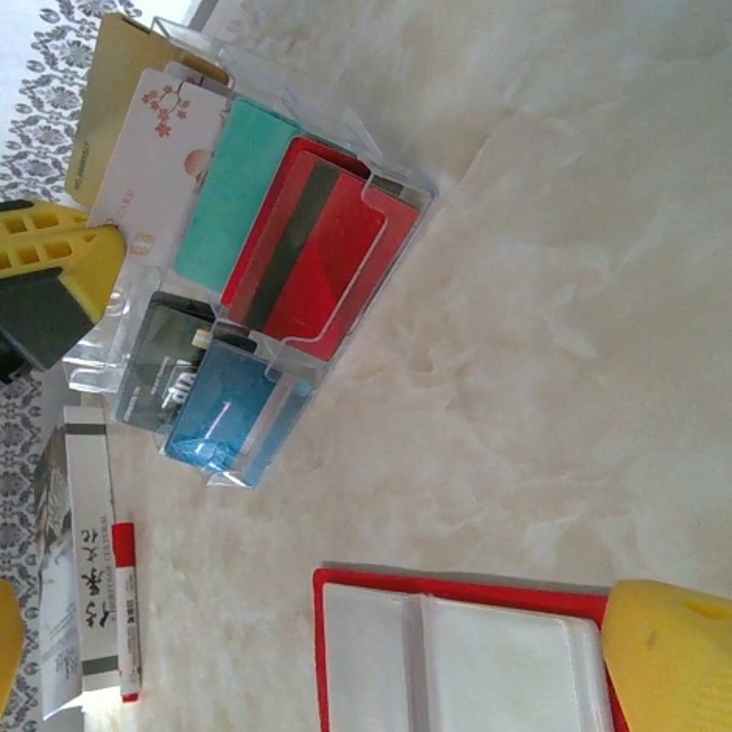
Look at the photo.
### If this photo were rotated 360 degrees, which side would the blue card near <229, 421> be on, left or right?
A: right
B: left
B: left

### To close the horizontal gap between the blue card near <229, 421> and the gripper by moving only the blue card near <229, 421>, should it be shifted right or left?
A: right
B: left
A: right

